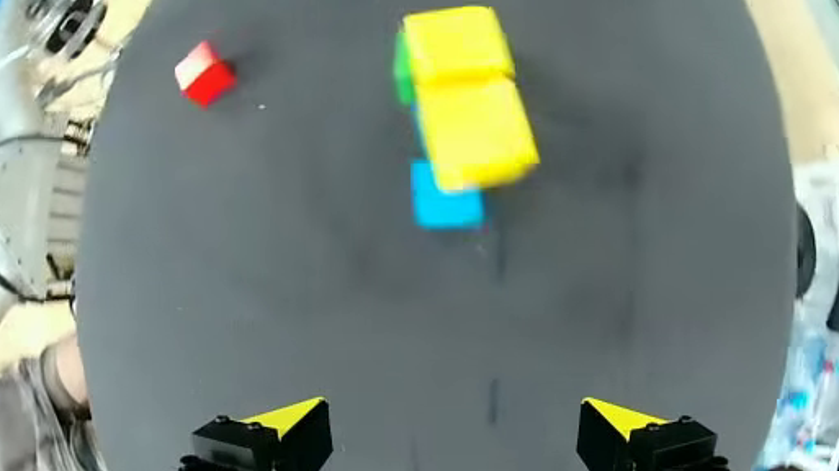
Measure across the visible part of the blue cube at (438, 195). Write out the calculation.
True size ≈ 3.2 cm
Endpoints: (412, 195), (481, 195)
Size in pixels = 481 - 412 = 69 px
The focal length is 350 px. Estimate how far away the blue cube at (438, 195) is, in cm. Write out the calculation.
Distance from the camera = focal length · true size / size in pixels = 350 · 3.2 / 69 = 16.2 cm
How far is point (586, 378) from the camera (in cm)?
19.6
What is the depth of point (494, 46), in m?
0.095
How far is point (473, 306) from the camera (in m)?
0.189
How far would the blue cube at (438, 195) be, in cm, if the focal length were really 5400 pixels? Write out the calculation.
Distance from the camera = focal length · true size / size in pixels = 5400 · 3.2 / 69 = 250.4 cm
